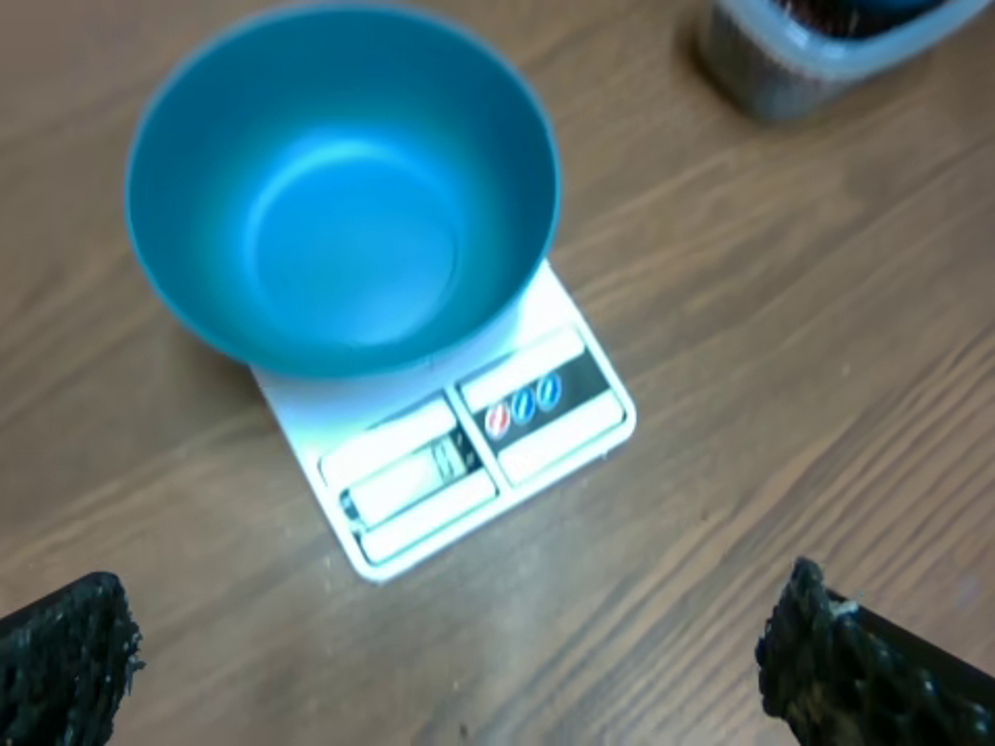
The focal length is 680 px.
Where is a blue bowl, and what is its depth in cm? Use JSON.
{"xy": [343, 197], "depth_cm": 33.0}
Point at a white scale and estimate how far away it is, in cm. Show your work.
Location: (430, 444)
Opposite edges: (311, 482), (591, 334)
Size in the image = √((591 − 311)² + (482 − 334)²) = 317 px
Real size ≈ 15.2 cm
Depth = focal length × real size / size in the image = 680 × 15.2 / 317 = 32.6 cm
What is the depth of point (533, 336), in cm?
33.2
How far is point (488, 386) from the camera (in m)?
0.32
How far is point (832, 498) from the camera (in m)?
0.34
